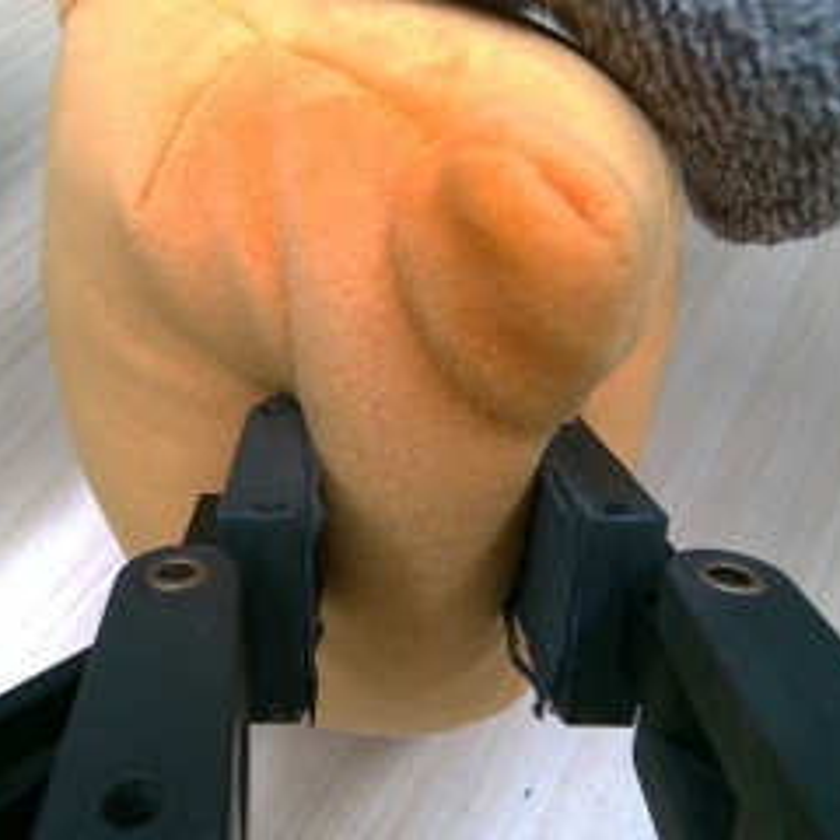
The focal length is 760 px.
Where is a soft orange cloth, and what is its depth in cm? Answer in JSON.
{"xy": [365, 208], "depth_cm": 8.0}
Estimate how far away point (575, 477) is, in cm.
8.4
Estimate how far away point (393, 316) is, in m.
0.08
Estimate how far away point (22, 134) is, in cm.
28.4
